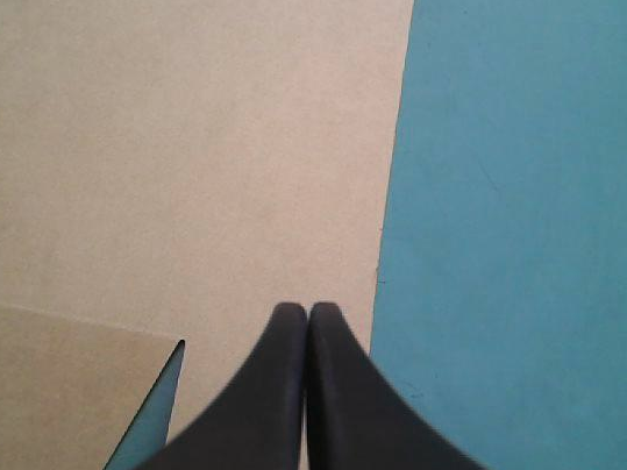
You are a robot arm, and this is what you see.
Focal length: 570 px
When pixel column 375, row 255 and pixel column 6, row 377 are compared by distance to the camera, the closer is pixel column 6, row 377.
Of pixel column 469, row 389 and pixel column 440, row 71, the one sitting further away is pixel column 440, row 71.
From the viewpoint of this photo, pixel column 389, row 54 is 15.6 in away.
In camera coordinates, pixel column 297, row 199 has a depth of 13.8 in.
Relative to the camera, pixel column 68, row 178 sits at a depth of 13.0 in.
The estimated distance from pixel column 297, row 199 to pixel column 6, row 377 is 7.1 in.
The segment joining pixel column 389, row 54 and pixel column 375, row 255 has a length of 5.8 in.
